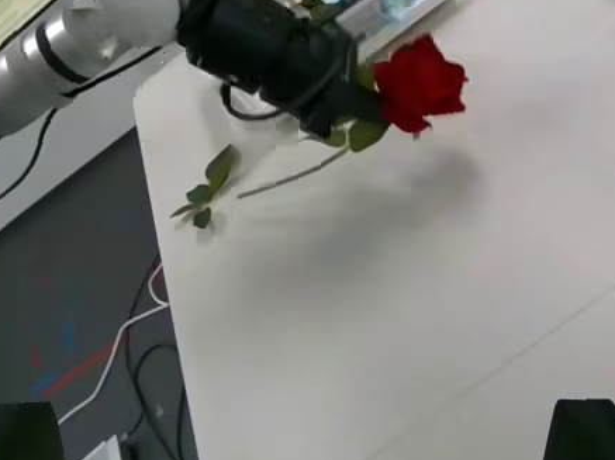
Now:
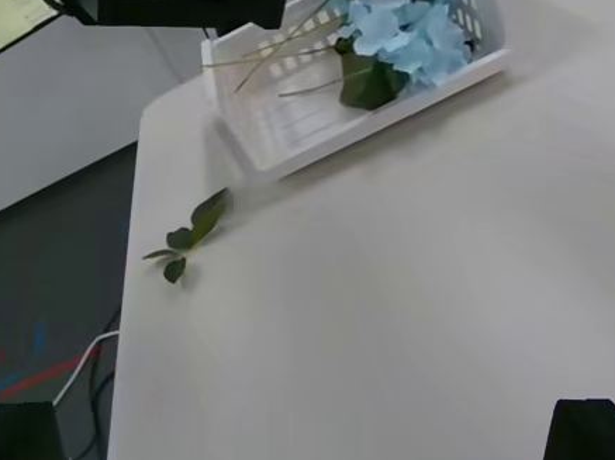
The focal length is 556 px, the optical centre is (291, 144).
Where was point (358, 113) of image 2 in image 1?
hidden
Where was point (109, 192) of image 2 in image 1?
[104, 190]
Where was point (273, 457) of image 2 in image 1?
[321, 334]
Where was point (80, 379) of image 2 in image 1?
[117, 363]
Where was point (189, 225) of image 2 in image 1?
[205, 181]
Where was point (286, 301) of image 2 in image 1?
[305, 220]
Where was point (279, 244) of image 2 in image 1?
[288, 178]
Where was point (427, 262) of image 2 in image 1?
[415, 163]
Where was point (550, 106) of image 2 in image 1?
[496, 18]
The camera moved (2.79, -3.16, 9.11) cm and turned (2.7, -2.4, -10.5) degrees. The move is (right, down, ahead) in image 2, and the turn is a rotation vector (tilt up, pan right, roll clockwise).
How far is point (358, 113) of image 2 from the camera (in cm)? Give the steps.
Match in image 1: hidden, so can't triangulate
Estimated depth ~ 72.1 cm
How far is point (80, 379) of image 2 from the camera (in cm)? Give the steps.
Match in image 1: (117, 363)
Lens distortion: small
With the camera's turn undone = (117, 363) rotated by (-2.7, 2.4, 10.5) degrees = (100, 357)
Disparity in y = 357 - 379 = -22 px
Pixels from centre = 357 - 144 = 213 px
Depth = (focal length * move down - pixels from centre * move ahead) / disparity = (556 * (-3.16) - 213 * 9.11) / (-22) = (-1756.96 - 1940.43) / (-22) = -3697.39 / (-22) = 168.1 cm
